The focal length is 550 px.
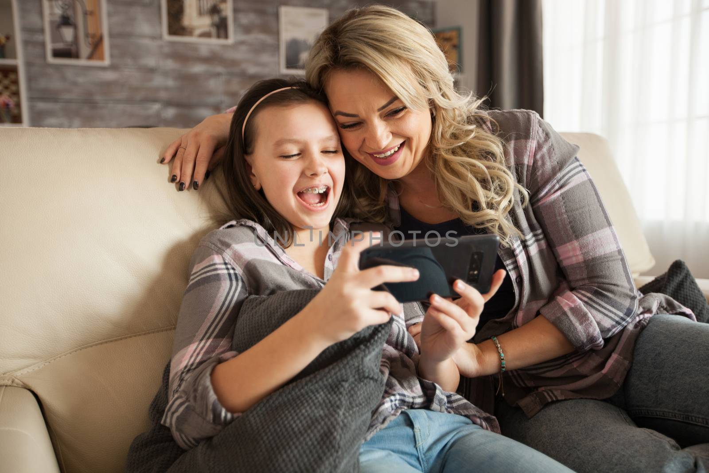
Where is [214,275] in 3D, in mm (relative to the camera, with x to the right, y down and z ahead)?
(-258, 73, 1021)

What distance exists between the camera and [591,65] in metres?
2.96

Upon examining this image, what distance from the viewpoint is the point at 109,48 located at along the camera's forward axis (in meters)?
3.67

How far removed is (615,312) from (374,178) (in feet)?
2.08

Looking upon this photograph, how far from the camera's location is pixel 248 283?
3.51 feet

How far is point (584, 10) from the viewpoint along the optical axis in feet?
9.82

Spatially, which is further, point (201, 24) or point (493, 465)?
point (201, 24)

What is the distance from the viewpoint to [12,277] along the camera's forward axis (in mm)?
1015

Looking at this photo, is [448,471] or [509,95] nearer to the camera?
[448,471]

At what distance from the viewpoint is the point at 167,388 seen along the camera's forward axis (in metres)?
1.02

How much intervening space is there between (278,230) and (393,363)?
391 millimetres

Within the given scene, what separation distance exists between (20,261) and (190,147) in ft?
1.35

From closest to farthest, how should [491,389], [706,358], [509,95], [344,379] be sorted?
[344,379] < [706,358] < [491,389] < [509,95]

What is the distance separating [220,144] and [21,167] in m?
0.42

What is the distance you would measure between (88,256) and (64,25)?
10.3 feet

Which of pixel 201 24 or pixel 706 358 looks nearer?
pixel 706 358

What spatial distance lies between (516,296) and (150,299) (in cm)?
78

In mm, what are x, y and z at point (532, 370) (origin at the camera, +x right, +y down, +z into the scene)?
(399, 300, 1239)

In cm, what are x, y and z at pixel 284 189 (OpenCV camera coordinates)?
(-15, -10, 118)

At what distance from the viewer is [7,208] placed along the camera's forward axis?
1041 mm

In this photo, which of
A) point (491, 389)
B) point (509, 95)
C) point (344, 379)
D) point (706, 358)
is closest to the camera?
point (344, 379)

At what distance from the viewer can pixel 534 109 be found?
3.17 meters

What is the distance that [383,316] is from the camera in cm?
81
